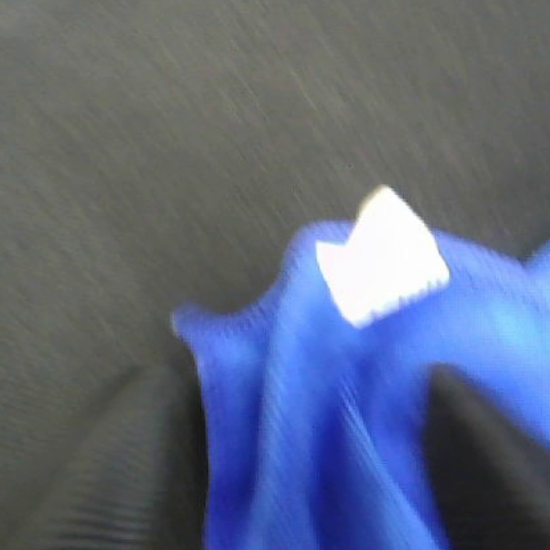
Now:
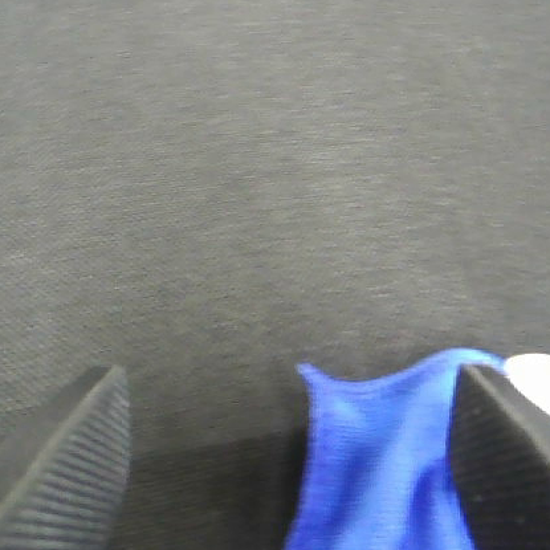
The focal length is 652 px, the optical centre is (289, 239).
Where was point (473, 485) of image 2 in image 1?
on the gripper
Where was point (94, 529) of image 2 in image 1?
on the gripper
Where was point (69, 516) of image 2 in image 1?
on the gripper
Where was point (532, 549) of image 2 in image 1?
on the gripper
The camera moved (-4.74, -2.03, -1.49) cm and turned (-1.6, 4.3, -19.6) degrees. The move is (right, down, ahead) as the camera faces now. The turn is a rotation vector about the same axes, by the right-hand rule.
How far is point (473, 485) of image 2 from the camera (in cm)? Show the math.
Match in image 1: it moves with the camera, so can't triangulate
Depth: about 10.9 cm
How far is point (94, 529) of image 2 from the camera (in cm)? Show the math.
Match in image 1: it moves with the camera, so can't triangulate
Depth: about 10.2 cm
